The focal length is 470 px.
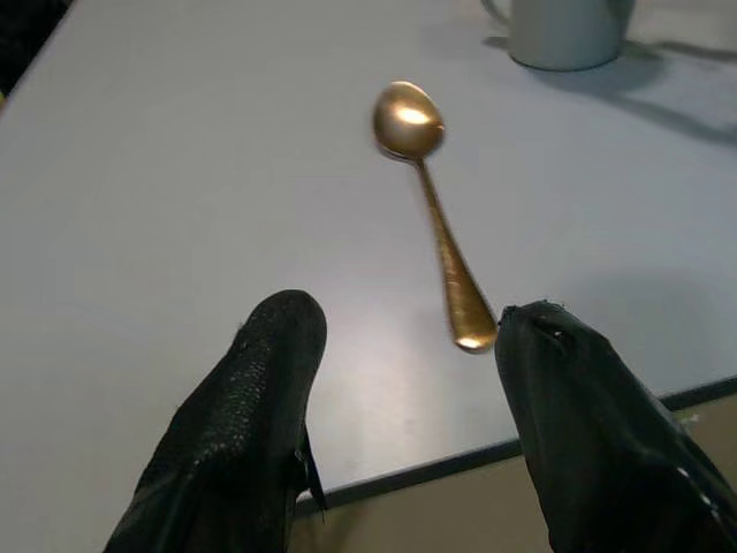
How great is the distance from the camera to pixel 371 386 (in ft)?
0.60

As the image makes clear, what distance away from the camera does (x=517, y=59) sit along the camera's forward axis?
337mm

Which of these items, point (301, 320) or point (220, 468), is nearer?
point (220, 468)

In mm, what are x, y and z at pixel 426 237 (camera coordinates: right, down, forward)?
(26, -19, 225)

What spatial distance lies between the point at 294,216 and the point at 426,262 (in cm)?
7.8

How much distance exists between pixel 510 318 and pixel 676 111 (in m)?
0.24

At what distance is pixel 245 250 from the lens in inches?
9.29

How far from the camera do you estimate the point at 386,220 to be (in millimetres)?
236

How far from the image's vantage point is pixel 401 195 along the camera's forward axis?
0.25m

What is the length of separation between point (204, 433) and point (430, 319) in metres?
0.14

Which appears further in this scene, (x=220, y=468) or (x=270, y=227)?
(x=270, y=227)

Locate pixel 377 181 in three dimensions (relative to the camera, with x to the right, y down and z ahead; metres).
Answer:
(0.003, -0.052, 0.257)

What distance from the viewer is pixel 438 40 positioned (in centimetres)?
35.9

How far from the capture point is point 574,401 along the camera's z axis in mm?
70

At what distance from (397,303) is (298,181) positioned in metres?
0.11

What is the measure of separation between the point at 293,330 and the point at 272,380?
1.4 cm

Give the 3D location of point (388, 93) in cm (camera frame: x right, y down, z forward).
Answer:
(1.1, -11.6, 29.7)

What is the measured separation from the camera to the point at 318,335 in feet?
0.31

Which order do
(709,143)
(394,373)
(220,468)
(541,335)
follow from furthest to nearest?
(709,143) → (394,373) → (541,335) → (220,468)

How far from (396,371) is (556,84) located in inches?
8.73

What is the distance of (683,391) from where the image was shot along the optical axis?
0.17m

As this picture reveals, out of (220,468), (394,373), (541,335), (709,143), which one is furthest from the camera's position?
(709,143)

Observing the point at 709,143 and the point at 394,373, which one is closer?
the point at 394,373
